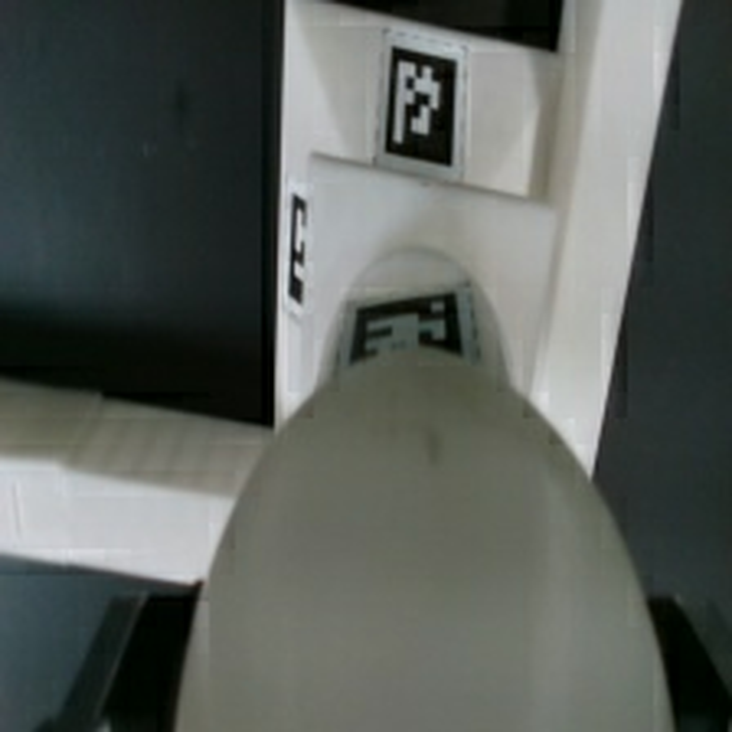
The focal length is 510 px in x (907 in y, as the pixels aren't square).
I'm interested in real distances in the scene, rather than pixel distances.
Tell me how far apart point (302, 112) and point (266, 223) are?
3.0 cm

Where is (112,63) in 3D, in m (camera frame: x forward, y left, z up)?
(0.171, 0.085, 0.055)

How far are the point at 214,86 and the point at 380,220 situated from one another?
0.273 feet

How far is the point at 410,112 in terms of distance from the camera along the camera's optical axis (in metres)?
0.158

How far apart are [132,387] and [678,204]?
20.2cm

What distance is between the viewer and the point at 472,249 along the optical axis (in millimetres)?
120

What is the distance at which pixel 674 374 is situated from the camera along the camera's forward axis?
0.642 feet

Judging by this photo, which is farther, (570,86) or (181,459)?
(181,459)

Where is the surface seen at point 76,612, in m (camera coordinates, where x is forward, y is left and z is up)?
(0.220, 0.125, -0.060)

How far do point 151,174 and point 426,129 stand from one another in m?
0.095

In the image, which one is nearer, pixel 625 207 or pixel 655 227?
pixel 625 207

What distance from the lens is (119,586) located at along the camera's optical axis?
21.5 cm

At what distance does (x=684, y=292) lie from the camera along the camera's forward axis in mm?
189

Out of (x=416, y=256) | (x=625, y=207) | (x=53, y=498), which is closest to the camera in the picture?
(x=416, y=256)

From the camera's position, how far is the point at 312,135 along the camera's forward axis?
0.162 metres

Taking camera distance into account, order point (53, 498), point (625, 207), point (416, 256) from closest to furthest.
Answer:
point (416, 256), point (625, 207), point (53, 498)

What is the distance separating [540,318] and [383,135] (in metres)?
0.059

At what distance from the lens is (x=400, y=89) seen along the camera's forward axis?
15.9cm

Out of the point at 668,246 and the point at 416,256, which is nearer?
the point at 416,256

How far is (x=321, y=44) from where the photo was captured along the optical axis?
159 millimetres

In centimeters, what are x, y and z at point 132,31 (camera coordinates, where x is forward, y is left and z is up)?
(16.9, 7.8, 6.0)

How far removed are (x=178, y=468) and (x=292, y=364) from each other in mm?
44

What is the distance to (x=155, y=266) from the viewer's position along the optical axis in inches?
7.33
